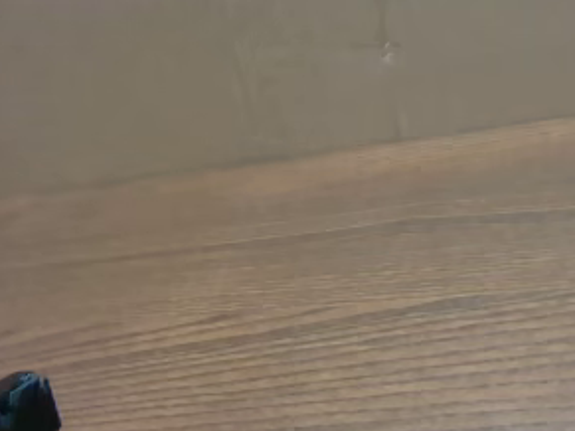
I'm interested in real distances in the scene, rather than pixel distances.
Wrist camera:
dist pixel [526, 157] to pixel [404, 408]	11 in
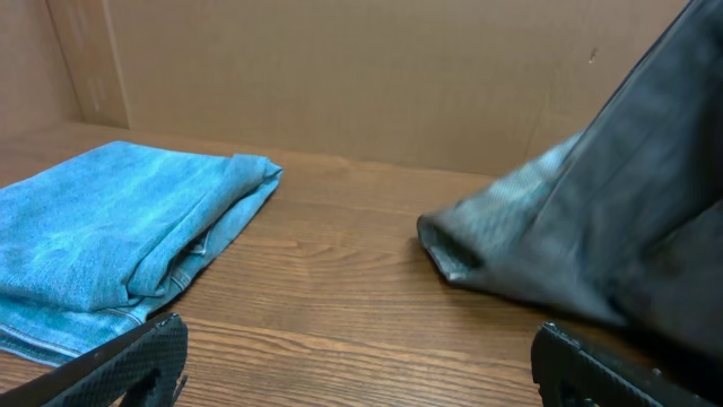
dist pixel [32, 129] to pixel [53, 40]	6 in
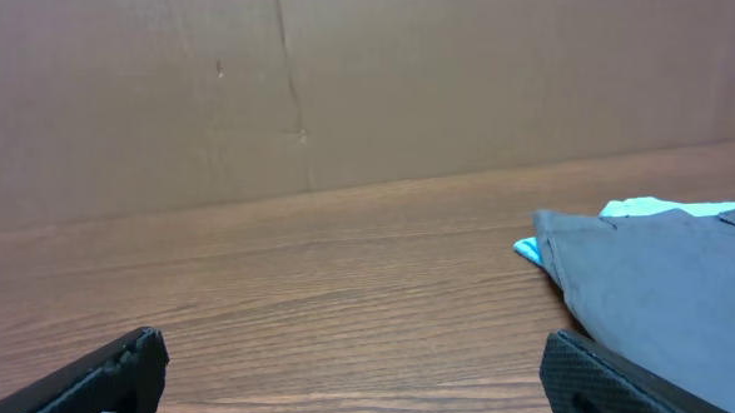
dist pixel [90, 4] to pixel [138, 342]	25 in
